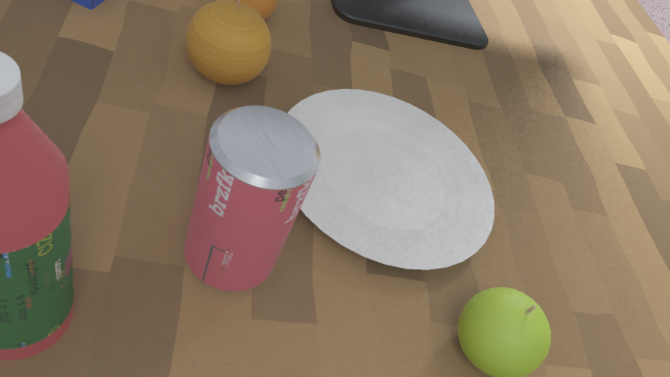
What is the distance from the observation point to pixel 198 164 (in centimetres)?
45.0

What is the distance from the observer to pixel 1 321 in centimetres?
28.0

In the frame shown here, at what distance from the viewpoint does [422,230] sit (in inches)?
18.81

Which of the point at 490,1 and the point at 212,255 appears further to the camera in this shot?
the point at 490,1

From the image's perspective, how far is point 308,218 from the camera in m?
0.452

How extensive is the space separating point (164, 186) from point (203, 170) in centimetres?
11.3

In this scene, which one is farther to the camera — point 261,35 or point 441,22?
point 441,22

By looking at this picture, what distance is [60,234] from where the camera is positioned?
262mm

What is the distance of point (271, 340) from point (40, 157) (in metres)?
0.201

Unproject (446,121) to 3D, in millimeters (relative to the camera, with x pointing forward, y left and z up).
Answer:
(601, -122, 73)

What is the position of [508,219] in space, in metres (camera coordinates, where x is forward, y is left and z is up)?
(0.531, -0.167, -0.030)

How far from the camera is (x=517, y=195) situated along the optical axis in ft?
1.834

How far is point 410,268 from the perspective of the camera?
0.434 metres

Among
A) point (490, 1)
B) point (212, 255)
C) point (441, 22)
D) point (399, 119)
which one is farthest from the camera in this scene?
point (490, 1)

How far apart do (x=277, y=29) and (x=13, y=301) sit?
0.420 meters

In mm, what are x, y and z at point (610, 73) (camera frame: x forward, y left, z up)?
(812, -405, 169)

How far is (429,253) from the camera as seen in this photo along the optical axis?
17.86 inches

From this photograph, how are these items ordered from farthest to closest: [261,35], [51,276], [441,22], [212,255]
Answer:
[441,22]
[261,35]
[212,255]
[51,276]

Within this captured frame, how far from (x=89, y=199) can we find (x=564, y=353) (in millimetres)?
388

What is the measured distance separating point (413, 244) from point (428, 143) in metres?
0.134

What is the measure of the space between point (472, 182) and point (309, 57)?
21.8cm

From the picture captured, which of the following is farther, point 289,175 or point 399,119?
point 399,119

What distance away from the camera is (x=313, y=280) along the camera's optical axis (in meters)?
0.415
